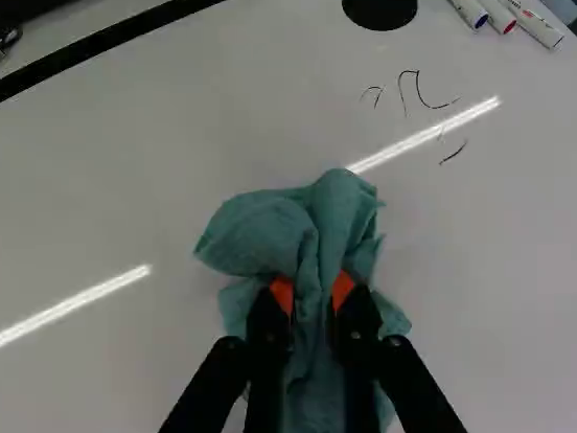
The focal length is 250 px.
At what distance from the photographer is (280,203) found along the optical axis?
0.448ft

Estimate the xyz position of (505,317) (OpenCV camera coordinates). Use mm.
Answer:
(185, 86, 188)

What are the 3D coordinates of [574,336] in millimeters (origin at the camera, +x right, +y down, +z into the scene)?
(243, 101, 176)

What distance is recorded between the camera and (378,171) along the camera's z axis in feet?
0.795

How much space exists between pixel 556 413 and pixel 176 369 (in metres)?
0.310

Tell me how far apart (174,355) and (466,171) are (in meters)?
0.315

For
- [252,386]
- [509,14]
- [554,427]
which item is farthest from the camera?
[509,14]

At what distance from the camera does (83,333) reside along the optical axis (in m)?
0.219

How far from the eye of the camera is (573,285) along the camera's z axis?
0.189 metres

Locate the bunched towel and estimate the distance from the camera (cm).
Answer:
[329,222], 13.3 cm

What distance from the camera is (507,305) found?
0.191 metres

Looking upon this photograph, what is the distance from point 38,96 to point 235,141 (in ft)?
0.781

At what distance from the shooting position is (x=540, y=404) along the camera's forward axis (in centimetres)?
16.4

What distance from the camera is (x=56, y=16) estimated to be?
343 mm

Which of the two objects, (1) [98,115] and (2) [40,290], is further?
(1) [98,115]

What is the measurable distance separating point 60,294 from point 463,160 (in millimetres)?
397

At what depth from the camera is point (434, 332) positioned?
191 mm

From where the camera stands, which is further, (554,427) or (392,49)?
(392,49)

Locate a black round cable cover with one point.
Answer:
[378, 3]
